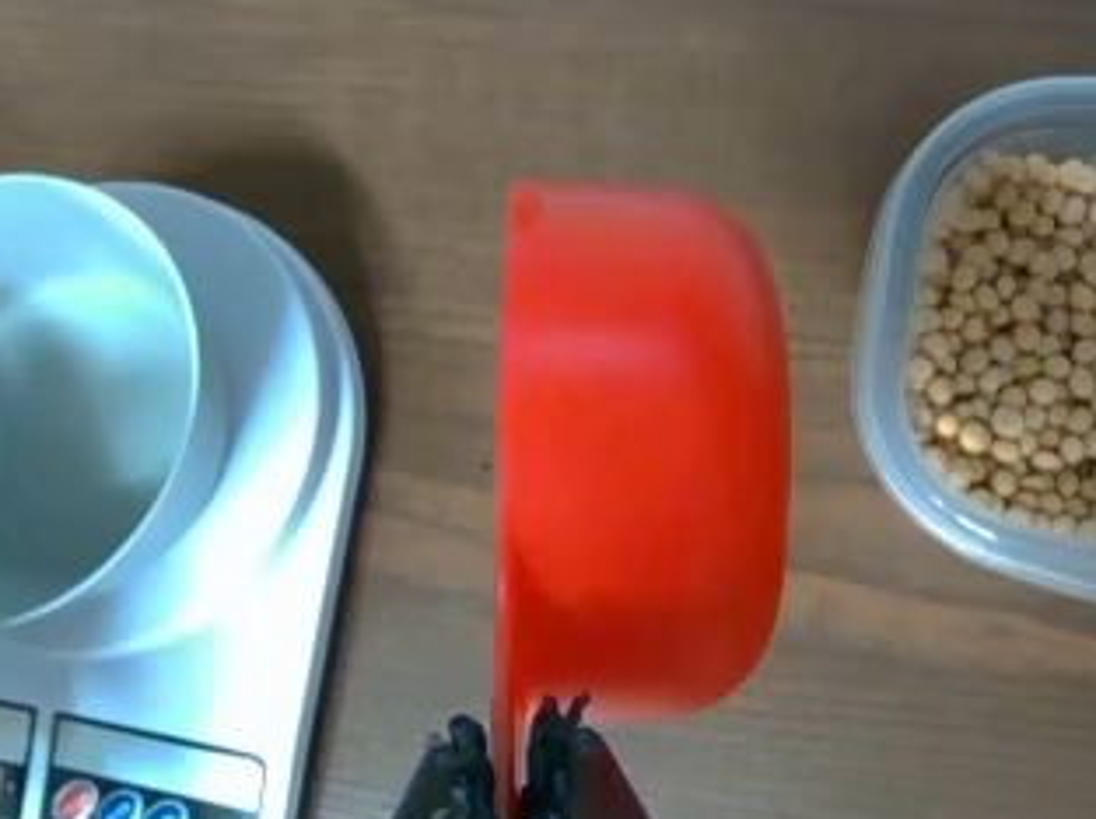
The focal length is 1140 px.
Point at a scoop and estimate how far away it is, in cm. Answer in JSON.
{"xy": [646, 355], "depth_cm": 10.4}
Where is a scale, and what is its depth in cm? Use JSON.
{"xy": [85, 740], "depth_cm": 32.7}
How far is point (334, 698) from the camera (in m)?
0.34
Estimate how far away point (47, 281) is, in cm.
33.3
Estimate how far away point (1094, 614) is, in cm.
30.1
